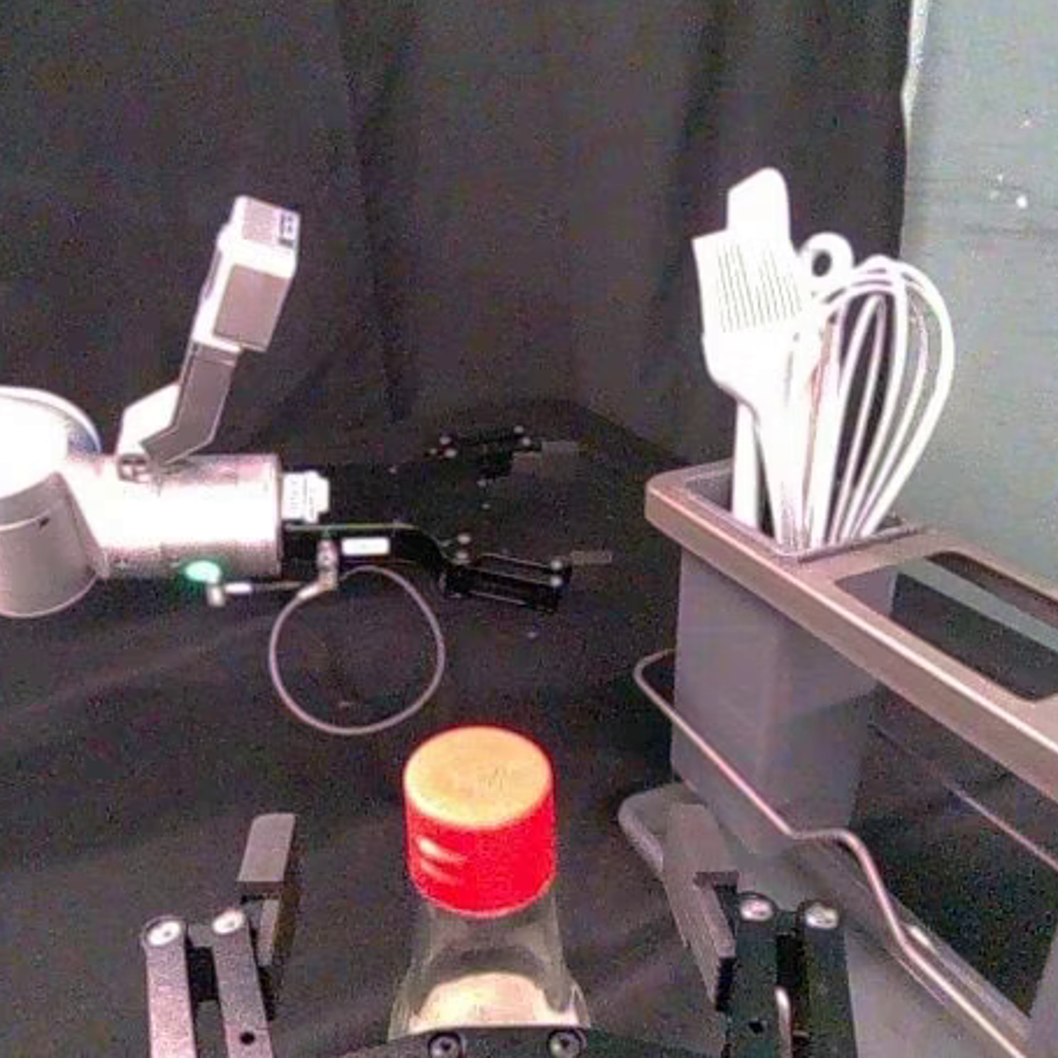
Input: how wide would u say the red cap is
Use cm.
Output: Something like 2.7 centimetres.
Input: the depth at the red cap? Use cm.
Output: Close to 17.3 centimetres.
